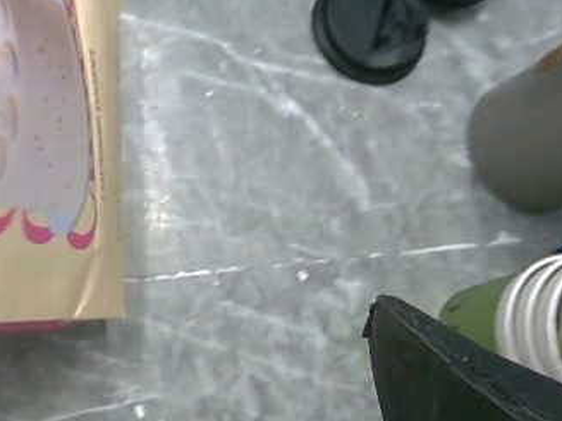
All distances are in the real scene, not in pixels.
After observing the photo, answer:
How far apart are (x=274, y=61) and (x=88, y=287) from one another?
241 mm

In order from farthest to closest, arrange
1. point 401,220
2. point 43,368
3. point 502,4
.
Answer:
1. point 502,4
2. point 401,220
3. point 43,368

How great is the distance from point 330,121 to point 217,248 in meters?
0.127

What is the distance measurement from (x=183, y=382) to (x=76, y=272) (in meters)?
0.149

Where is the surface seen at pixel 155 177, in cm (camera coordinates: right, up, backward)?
(-8.6, 2.2, -45.5)

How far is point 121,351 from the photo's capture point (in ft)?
1.399

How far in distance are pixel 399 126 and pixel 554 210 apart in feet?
0.424

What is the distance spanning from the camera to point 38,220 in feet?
0.926

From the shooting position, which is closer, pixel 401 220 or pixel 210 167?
pixel 210 167

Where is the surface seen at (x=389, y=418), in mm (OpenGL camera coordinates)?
(22, -43, -141)

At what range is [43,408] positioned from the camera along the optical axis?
406mm

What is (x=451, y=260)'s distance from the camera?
1.673 feet

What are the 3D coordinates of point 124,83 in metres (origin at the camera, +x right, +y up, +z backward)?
(-0.108, 0.088, -0.461)

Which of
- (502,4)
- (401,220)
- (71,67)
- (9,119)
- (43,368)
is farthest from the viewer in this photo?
(502,4)

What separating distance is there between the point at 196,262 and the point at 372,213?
0.133 m

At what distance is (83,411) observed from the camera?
41.3cm

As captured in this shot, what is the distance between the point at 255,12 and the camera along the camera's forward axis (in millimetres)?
500

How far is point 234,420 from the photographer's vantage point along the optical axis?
44.0cm

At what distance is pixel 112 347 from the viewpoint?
425mm

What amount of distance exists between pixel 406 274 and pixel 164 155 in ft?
0.630

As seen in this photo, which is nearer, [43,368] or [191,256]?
[43,368]

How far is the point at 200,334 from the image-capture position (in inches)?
17.49
